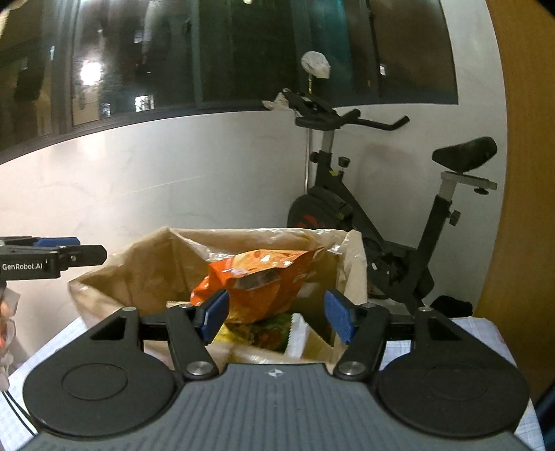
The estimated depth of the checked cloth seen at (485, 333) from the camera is 34.5 centimeters.
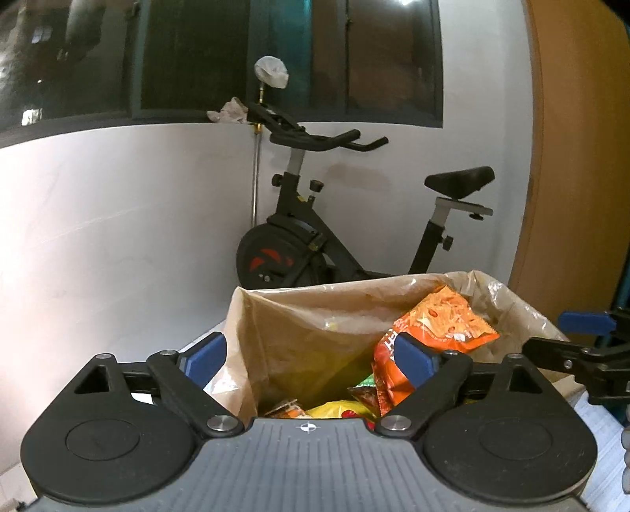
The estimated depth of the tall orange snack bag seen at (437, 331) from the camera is 22.9 centimeters.
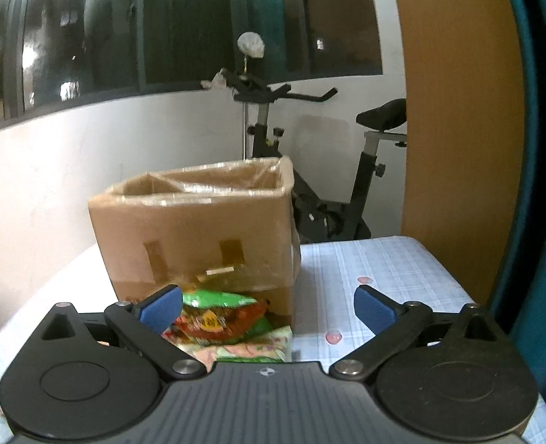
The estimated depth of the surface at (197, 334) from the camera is 29.7 centimeters.
